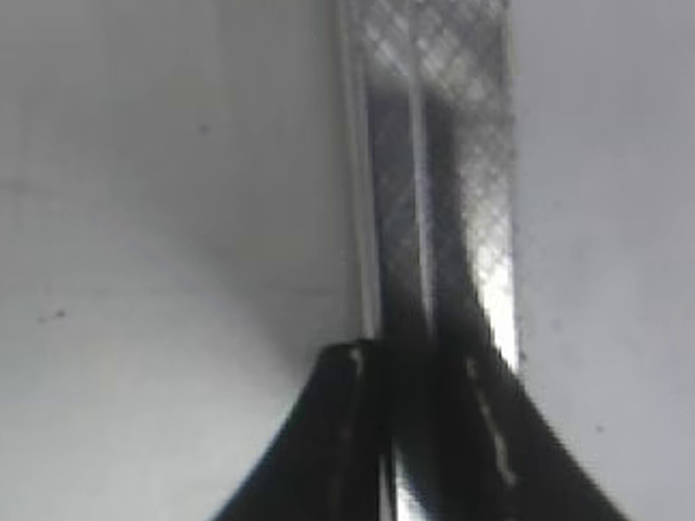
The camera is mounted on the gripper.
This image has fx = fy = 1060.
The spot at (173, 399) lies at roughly 13 centimetres from the camera.
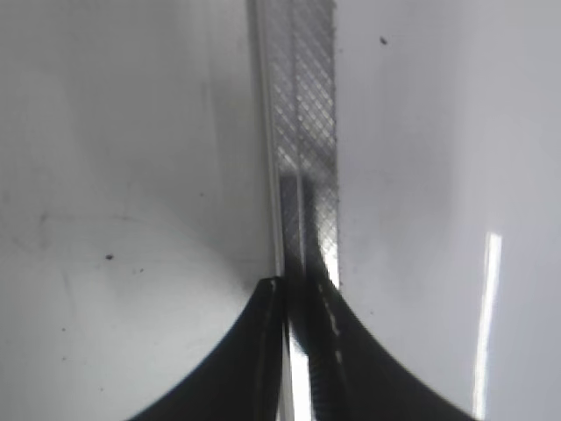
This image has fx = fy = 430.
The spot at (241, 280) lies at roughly 12 centimetres from the camera.
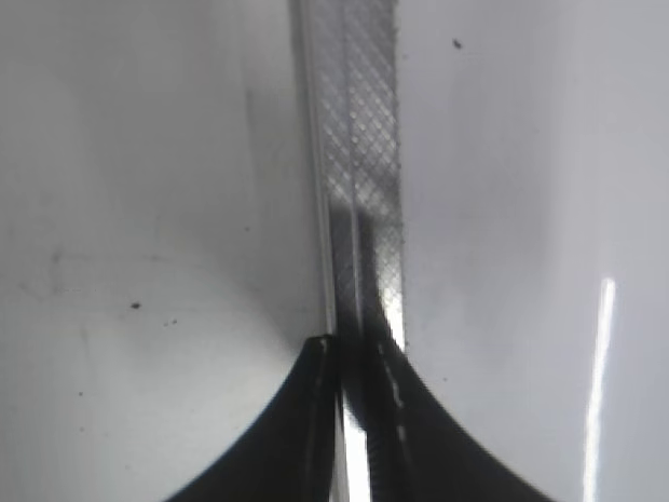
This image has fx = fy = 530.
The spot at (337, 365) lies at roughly 11 centimetres from the camera.
